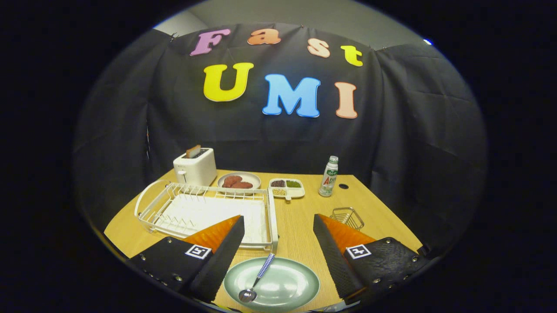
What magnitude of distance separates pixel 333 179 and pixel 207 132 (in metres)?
0.745

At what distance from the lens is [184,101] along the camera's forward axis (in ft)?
2.142

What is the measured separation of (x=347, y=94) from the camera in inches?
31.31

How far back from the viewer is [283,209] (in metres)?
0.507

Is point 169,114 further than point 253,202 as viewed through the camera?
Yes

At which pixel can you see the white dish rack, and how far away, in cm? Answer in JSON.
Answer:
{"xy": [271, 217], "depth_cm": 30.5}

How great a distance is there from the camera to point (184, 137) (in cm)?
73.3

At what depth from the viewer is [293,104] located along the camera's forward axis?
782 mm

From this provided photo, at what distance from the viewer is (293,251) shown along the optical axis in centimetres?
31.1

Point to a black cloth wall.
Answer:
(404, 143)

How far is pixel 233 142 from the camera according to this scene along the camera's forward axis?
80.6 centimetres

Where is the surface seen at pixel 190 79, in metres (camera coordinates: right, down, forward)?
(-0.582, -0.603, 0.608)

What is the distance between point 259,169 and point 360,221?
0.672m

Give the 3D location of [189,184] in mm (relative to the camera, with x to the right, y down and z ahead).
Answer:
(-366, 99, 473)

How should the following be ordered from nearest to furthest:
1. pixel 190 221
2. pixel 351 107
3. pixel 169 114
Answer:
1. pixel 190 221
2. pixel 169 114
3. pixel 351 107

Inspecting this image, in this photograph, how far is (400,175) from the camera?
0.709 metres

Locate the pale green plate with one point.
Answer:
(296, 289)

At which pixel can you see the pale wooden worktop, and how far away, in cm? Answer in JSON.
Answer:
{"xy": [296, 221], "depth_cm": 44.2}

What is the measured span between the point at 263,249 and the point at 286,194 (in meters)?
0.305

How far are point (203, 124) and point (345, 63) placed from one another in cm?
109.6

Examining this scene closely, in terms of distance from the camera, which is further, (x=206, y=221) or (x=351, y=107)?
(x=351, y=107)
